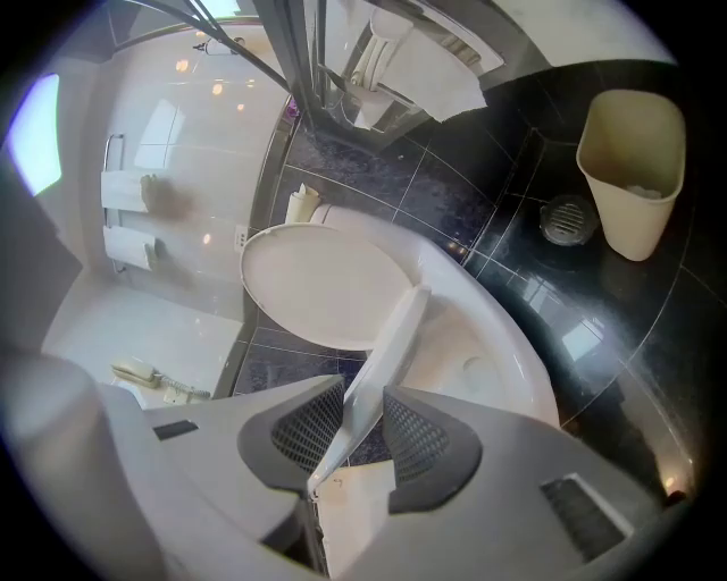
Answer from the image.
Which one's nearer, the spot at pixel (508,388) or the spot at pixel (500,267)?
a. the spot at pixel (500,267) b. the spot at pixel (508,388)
b
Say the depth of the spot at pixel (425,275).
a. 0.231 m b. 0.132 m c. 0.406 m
c
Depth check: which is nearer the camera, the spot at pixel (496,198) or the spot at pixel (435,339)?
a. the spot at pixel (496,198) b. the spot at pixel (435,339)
b
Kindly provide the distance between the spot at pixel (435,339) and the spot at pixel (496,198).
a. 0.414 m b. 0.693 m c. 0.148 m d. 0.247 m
b
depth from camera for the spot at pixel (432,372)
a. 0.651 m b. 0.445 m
b
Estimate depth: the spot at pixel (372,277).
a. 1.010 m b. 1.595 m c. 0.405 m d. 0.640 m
c
